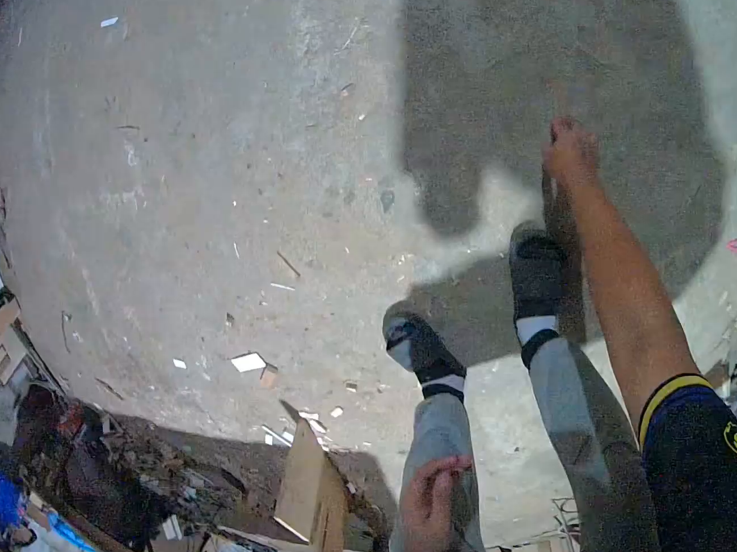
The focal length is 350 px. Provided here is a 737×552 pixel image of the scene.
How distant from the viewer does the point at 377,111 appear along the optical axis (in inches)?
22.42

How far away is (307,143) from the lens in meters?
0.62

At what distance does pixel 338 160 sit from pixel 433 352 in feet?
1.56

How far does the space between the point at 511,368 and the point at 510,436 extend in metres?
0.39

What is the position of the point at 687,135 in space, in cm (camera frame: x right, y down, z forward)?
(62.9, -30.9, 44.5)

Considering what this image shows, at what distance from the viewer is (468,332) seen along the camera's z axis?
762 mm

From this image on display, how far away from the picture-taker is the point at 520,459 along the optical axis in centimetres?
111.4

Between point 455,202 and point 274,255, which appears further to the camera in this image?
point 274,255

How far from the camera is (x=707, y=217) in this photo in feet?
1.67

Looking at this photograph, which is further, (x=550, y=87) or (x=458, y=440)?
(x=458, y=440)

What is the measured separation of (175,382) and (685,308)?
5.408ft

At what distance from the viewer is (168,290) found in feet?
2.83

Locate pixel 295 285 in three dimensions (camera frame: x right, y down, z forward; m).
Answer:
(-0.167, 0.021, 0.781)

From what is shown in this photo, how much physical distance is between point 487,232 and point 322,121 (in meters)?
0.38

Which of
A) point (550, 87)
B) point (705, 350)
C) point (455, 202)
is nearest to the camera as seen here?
point (550, 87)

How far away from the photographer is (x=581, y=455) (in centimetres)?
38.1

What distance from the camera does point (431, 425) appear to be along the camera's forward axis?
2.169ft

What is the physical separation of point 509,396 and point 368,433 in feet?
1.56

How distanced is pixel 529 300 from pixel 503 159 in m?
0.30

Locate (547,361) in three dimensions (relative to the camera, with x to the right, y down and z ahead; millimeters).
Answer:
(313, 155, 550)

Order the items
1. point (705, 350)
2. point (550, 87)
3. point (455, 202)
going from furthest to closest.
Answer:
point (705, 350)
point (455, 202)
point (550, 87)

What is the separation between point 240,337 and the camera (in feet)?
2.99
